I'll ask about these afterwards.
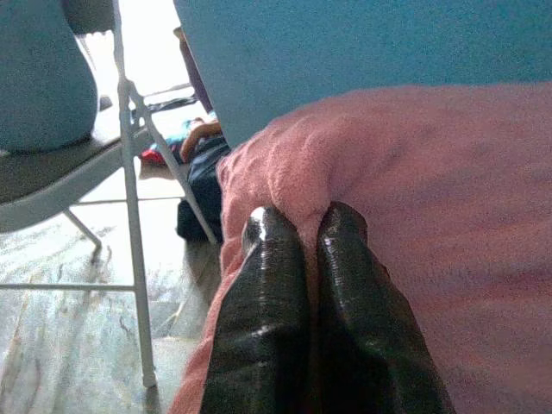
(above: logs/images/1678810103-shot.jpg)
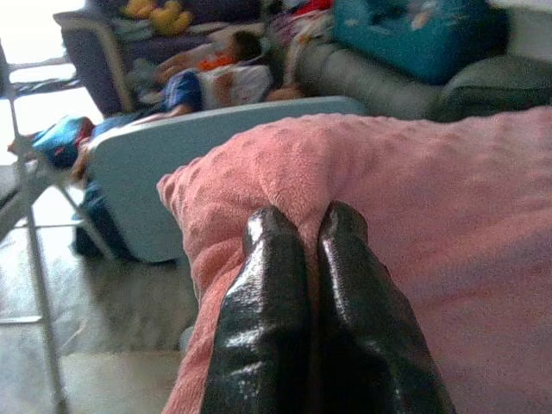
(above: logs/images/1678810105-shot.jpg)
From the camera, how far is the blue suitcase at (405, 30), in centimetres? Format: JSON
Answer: {"answer_cm": 95.1}
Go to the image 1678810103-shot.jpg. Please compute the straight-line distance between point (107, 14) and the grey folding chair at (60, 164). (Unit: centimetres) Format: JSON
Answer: {"answer_cm": 25.9}
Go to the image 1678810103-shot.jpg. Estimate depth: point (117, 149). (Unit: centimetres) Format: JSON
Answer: {"answer_cm": 59.4}
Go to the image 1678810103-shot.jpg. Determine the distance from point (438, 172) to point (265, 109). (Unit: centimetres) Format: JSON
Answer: {"answer_cm": 20.9}
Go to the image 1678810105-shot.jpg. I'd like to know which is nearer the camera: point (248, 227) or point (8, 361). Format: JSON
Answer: {"answer": "point (248, 227)"}
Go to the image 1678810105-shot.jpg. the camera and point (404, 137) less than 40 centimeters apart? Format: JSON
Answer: {"answer": true}
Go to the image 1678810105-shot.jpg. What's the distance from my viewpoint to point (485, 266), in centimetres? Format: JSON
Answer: {"answer_cm": 9.6}
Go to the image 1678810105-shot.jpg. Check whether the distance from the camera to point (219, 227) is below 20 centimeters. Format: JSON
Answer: {"answer": true}
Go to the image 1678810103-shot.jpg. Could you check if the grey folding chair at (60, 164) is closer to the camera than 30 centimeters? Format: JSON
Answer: {"answer": false}
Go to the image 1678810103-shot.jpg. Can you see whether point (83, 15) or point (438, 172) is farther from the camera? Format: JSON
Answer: {"answer": "point (83, 15)"}
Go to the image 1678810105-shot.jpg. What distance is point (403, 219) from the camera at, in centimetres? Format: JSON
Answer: {"answer_cm": 11.4}
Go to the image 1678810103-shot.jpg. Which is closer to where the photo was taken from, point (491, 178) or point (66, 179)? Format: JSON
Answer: {"answer": "point (491, 178)"}
